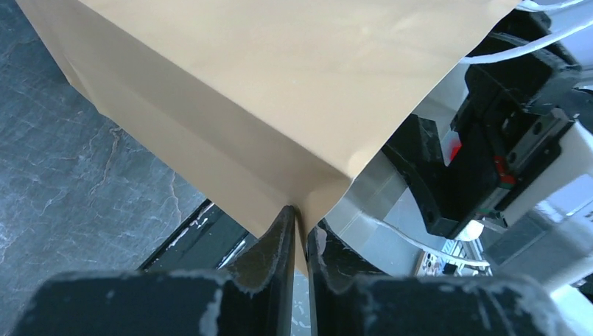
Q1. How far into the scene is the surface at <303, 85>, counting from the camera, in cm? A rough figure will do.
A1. approx. 12cm

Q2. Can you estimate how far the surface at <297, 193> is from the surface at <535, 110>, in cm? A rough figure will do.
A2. approx. 11cm

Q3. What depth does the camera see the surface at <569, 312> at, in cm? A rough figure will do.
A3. approx. 12cm

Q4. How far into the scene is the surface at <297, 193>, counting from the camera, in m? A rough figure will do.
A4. approx. 0.13m

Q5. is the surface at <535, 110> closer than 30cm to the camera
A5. yes

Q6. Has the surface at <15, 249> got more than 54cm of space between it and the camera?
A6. no

